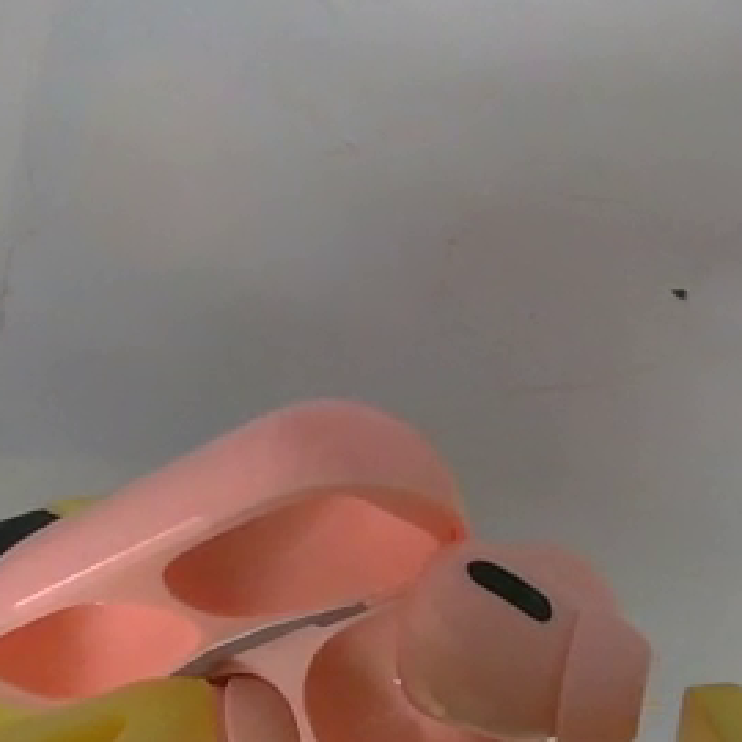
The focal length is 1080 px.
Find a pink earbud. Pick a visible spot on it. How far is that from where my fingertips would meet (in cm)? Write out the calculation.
Where the fingertips would meet: pixel (446, 733), depth ≈ 9.4 cm
Pink earbud: pixel (520, 647), depth ≈ 9.7 cm
Forward = object depth - fingertip depth = 9.7 - 9.4 = 0.3 cm
Right of the fingertips ≈ 0.7 cm
Down from the fingertips ≈ -0.7 cm
Straight-line distance = √(forward² + right² + down²) = √(0.3² + 0.7² + (-0.7)²) = 1.0 cm
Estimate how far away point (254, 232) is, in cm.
33.3
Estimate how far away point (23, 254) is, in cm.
42.5
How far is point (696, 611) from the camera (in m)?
0.222
